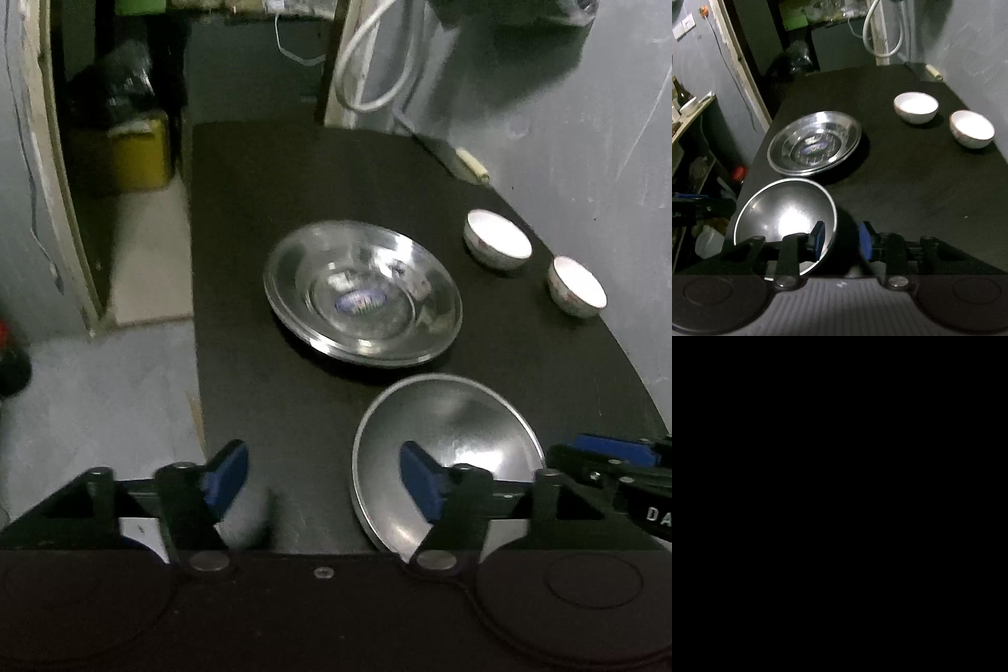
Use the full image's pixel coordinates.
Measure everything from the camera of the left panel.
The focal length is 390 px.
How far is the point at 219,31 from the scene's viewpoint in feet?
2.81

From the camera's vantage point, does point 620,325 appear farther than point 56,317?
No

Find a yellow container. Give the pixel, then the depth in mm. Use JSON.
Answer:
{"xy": [139, 156], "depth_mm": 1470}

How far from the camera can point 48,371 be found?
98.9 centimetres

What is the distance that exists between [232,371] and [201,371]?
24mm

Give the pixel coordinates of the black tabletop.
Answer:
(300, 217)

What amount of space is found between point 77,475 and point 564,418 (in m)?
1.09

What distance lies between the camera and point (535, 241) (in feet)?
1.67

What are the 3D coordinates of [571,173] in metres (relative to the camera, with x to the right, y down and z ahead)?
(0.338, -0.236, 0.443)

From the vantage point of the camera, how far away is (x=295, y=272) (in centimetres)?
32.0

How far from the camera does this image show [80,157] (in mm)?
1337

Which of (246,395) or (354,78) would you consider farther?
(354,78)

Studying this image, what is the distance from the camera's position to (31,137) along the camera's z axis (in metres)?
0.59

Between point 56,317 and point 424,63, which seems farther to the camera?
point 56,317

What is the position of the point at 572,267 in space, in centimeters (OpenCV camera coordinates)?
(30.2, -9.1, 42.1)

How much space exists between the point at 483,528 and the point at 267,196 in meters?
0.43

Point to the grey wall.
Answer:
(630, 156)

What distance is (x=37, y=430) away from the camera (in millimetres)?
866

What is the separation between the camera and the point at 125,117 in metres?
1.30

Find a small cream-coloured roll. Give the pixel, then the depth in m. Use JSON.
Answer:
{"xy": [474, 167], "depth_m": 0.610}

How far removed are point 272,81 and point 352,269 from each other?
1.05 meters
